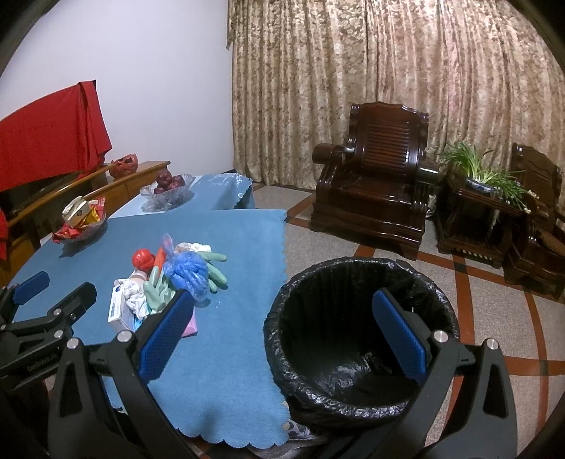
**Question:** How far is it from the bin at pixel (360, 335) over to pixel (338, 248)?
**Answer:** About 0.95 m.

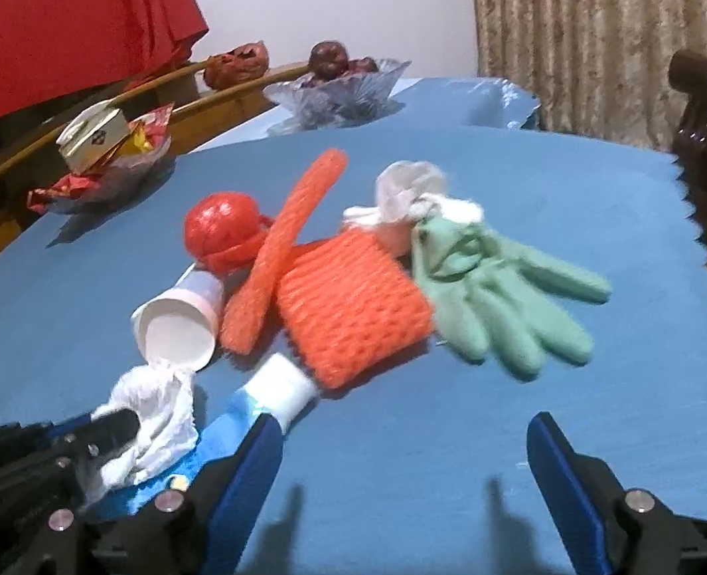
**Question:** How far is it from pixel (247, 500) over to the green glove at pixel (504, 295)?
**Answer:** About 0.17 m.

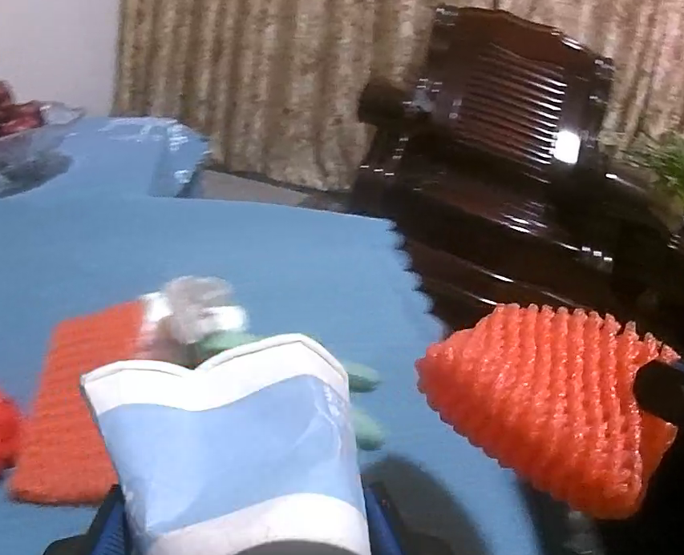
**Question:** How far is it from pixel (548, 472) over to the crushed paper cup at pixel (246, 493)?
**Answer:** About 0.11 m.

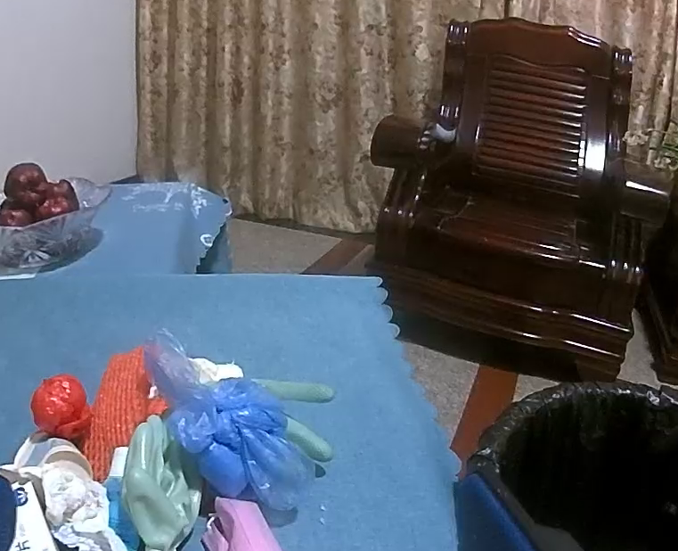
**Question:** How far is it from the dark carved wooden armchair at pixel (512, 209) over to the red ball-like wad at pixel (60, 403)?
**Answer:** About 1.64 m.

